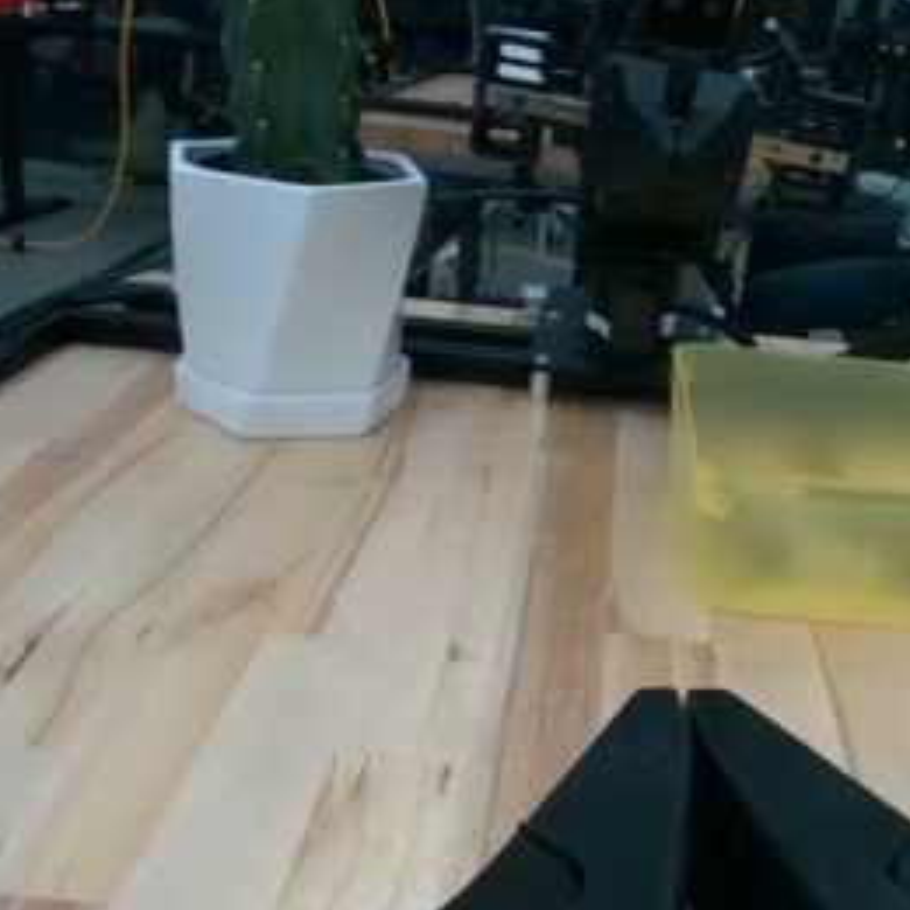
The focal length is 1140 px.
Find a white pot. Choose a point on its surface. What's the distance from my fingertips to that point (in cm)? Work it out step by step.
Where the fingertips would meet: at (697, 745), depth ≈ 11.0 cm
White pot: at (292, 253), depth ≈ 56.9 cm
Forward = object depth - fingertip depth = 56.9 - 11.0 = 45.9 cm
Right of the fingertips ≈ -16.1 cm
Down from the fingertips ≈ -16.6 cm
Total distance = √(forward² + right² + down²) = √(45.9² + (-16.1)² + (-16.6)²) = 51.4 cm
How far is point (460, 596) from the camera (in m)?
0.482
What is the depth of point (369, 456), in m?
0.610
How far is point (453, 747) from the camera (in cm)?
38.9
